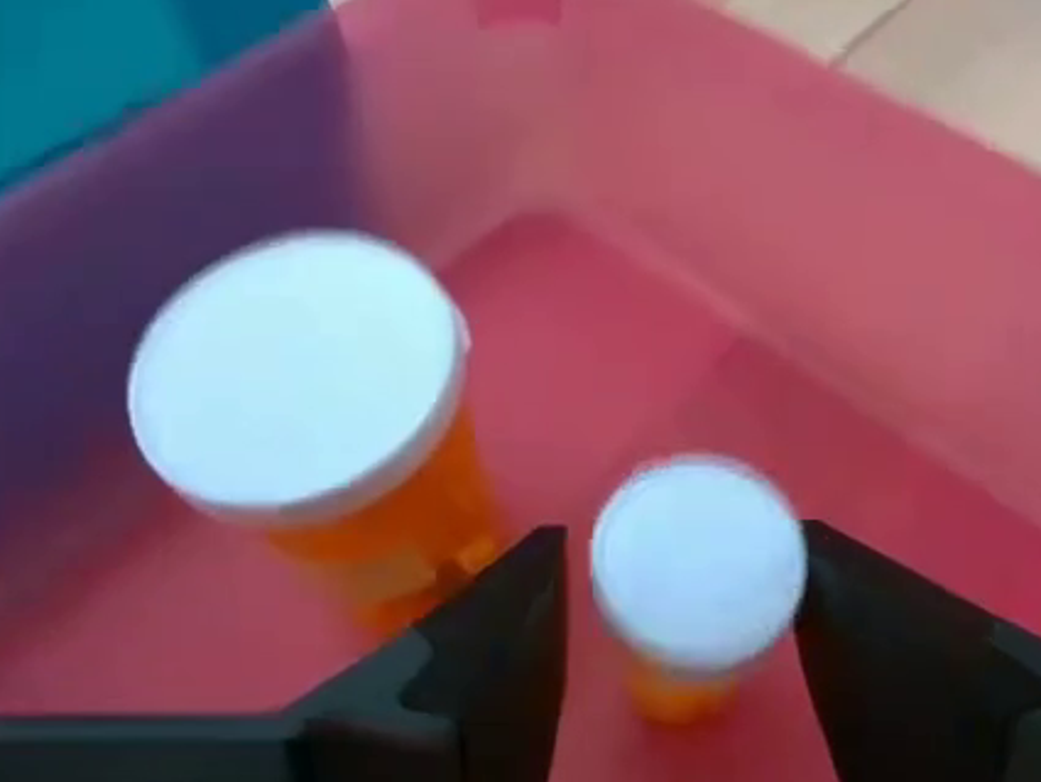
Input: Suppose the robot wants the white cap at <699, 538> to leave its view as fast as possible. Should it rotate the camera right or left?
Output: Left.
Input: If the camera turned away from the pink plastic bin at <770, 280> by mistake, from which edge of the view would the pink plastic bin at <770, 280> leave, left or right?
Output: Right.
Input: To centre the pink plastic bin at <770, 280>, which direction would be productive to pan, right or left?
Output: Right.
